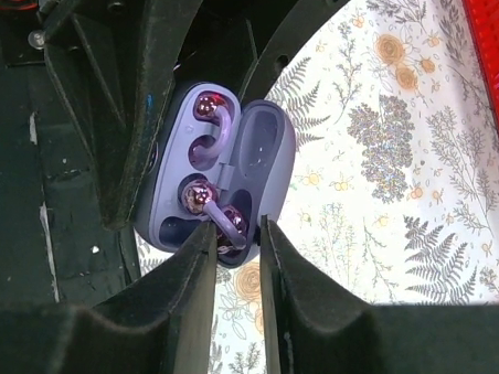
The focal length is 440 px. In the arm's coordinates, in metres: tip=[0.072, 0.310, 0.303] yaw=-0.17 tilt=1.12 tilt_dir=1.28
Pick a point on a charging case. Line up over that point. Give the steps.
Charging case: at (250, 174)
Where the gripper would land: (235, 230)
Offset right in the image ≈ 0.005 m
Offset up in the image ≈ 0.020 m
Image right, in the arm's axes = (cos(yaw), sin(yaw)) = (cos(-0.17), sin(-0.17)) = (0.986, -0.169)
Image up, in the arm's axes = (-sin(yaw), cos(yaw)) = (0.169, 0.986)
Move = offset right * image right + offset up * image up = 0.005 * (0.986, -0.169) + 0.020 * (0.169, 0.986) = (0.008, 0.019) m
Goal = tip + move = (0.072, 0.310) + (0.008, 0.019) = (0.080, 0.329) m
Length of the move = sqrt(0.008^2 + 0.019^2) = 0.021 m
Lined up already (within 0.02 m)? 0.021 >= 0.02, so no
